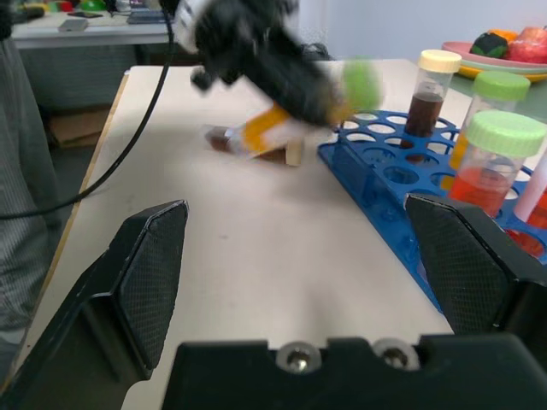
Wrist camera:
1. The spot at pixel (494, 140) — depth (mm)?
162
2. Give the depth of the spot at pixel (516, 319) relative to the camera. I need it in mm.
62
3. camera to the spot at pixel (290, 207) longer than camera to the spot at pixel (220, 317)?
Yes.
4. depth of the spot at pixel (355, 185)
I need it in mm.
300
5. Report the depth value at the spot at pixel (520, 131). I need it in mm.
159
6. Estimate the camera's range to the spot at pixel (365, 309). I need it in mm.
205
7. Quick check: how far is the spot at pixel (520, 131) from the spot at pixel (494, 140) (mm)?
12
